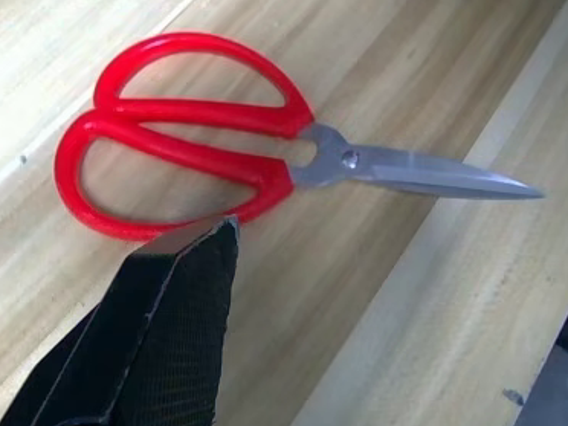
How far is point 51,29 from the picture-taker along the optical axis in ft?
0.896

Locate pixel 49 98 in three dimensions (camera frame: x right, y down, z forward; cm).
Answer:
(-9.4, -4.7, 25.4)

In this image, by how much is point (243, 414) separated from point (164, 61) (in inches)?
5.77

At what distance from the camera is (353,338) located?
7.48 inches

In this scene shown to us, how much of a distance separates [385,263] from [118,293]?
134 millimetres

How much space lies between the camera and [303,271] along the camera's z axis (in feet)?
0.666

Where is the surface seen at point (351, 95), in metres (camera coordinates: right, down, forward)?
(0.027, -0.046, 0.233)

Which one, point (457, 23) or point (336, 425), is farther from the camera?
point (457, 23)

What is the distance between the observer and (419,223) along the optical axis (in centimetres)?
20.5

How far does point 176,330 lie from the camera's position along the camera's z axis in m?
0.079

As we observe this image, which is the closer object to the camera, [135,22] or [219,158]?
[219,158]

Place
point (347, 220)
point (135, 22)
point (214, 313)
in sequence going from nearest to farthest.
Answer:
point (214, 313)
point (347, 220)
point (135, 22)

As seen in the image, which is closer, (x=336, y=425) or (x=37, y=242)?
(x=336, y=425)

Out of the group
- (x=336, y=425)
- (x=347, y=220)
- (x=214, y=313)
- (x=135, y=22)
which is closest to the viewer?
(x=214, y=313)

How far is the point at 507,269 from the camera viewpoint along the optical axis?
19.3 cm

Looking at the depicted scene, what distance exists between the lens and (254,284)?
0.666 feet

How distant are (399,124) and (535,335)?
0.090 m

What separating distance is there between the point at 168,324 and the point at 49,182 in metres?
0.175

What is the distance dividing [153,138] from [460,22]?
13.3cm

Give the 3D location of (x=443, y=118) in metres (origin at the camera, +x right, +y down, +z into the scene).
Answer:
(0.060, -0.036, 0.222)

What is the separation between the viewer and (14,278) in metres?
0.217

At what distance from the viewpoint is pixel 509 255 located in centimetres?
19.5

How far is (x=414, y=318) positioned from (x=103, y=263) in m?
0.106
